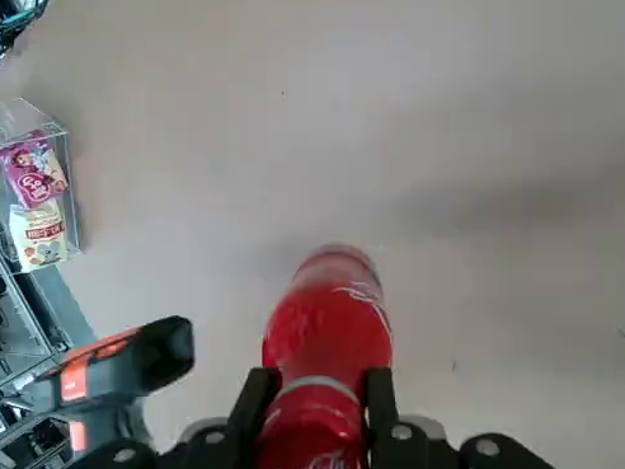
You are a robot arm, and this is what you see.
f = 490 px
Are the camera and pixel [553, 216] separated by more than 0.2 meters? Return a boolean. True
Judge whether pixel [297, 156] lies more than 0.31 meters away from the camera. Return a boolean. True
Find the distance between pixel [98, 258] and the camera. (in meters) Seen from the camera, pixel [98, 258] lies at a depth of 1.129 meters.
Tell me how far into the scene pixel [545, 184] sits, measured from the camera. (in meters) The z-distance from the camera to pixel [545, 184] is 0.443 meters.
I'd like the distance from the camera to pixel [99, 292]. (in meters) Measured from the camera, pixel [99, 292] is 1.198 meters away.
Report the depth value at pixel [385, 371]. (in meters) The depth of pixel [385, 371] is 0.141 meters.
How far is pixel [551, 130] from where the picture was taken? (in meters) In camera coordinates, pixel [551, 130] has a depth of 0.420 meters.
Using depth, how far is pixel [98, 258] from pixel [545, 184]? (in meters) As the crow flies, pixel [98, 258] to pixel [545, 184] is 0.978 meters.
